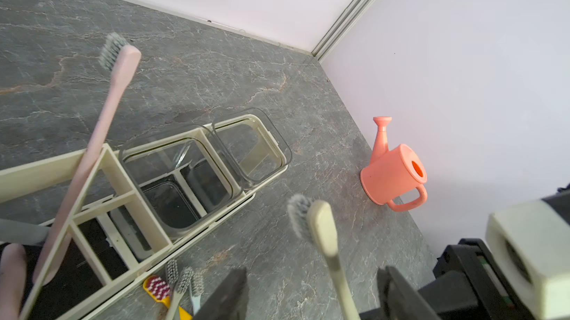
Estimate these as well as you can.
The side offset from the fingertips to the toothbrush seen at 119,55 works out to 4 inches to the left.
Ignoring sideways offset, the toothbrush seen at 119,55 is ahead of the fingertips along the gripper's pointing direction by 3 inches.
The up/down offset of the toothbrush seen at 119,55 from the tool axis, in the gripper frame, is 3 inches up.
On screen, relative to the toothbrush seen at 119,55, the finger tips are lower.
